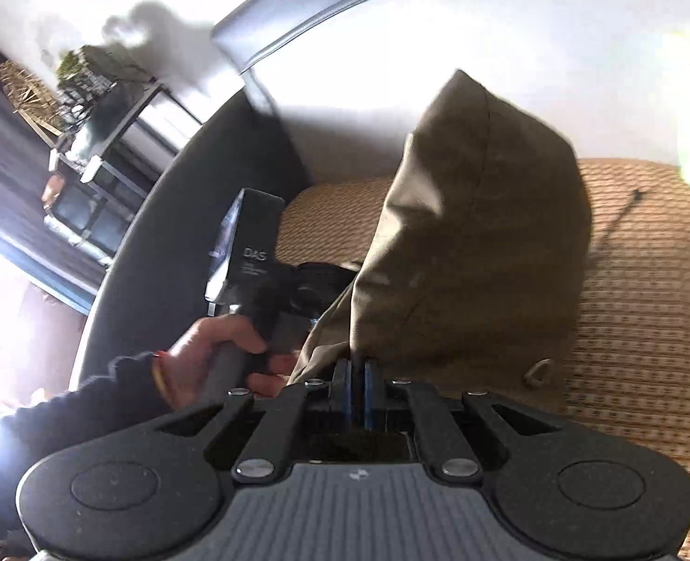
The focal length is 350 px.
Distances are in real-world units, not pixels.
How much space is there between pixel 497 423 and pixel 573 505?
0.106 feet

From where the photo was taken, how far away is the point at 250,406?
87mm

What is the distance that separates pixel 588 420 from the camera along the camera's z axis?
24.4cm

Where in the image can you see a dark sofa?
(164, 242)

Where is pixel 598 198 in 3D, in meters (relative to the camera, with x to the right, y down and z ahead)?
(0.339, -0.118, 0.367)

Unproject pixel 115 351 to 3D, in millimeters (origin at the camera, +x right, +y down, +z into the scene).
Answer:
(-408, 118, 506)

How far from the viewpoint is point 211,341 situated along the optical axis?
9.95 inches

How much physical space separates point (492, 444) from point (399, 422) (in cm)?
2.9

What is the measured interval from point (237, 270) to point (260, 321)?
0.046 m

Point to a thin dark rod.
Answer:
(622, 212)

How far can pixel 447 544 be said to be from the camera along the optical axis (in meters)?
0.038

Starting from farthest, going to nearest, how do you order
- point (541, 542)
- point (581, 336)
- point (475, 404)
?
point (581, 336), point (475, 404), point (541, 542)

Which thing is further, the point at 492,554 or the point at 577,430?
the point at 577,430

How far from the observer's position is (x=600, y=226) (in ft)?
1.130

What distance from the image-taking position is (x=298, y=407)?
0.276 ft

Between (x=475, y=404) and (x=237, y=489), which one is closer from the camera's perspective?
(x=237, y=489)

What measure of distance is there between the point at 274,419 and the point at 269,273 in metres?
0.187

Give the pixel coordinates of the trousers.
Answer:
(480,214)

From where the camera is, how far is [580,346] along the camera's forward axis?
0.958 feet

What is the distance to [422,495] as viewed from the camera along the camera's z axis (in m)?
0.048
